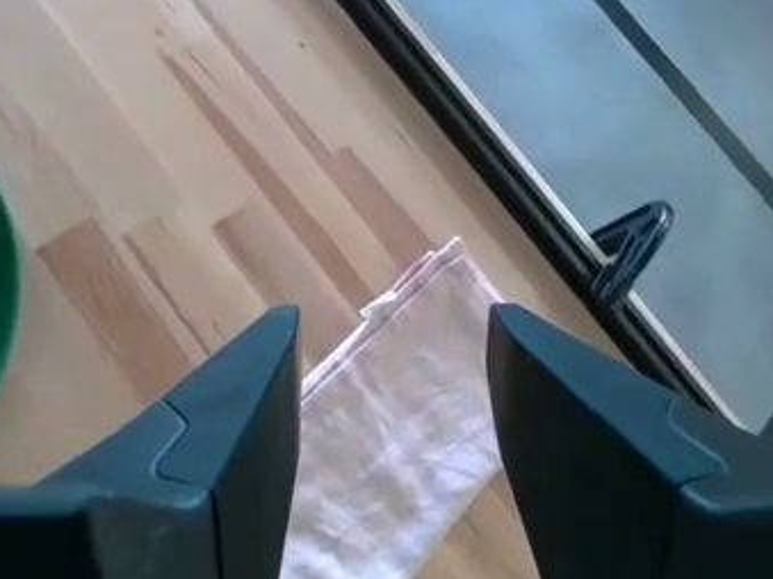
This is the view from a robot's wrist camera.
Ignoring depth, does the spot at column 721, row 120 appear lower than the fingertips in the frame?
no
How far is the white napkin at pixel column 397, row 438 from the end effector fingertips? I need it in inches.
13.8
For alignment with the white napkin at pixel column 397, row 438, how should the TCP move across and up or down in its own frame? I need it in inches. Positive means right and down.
1.1, 8.9
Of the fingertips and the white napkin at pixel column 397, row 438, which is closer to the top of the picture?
the fingertips
